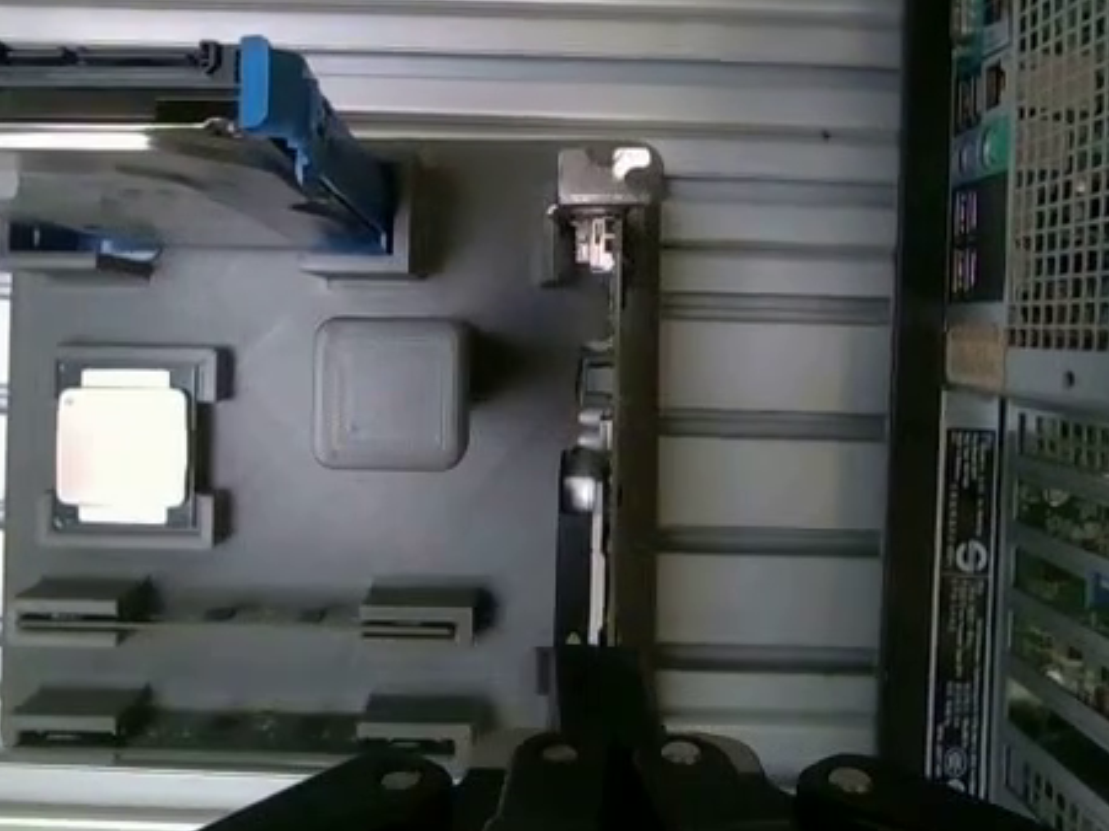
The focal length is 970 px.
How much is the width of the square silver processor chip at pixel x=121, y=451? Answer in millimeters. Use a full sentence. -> Measured across, the square silver processor chip at pixel x=121, y=451 comes to 41 millimeters.
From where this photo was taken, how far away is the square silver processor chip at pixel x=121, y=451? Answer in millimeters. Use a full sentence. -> The distance between the camera and the square silver processor chip at pixel x=121, y=451 comes out to 303 millimeters.
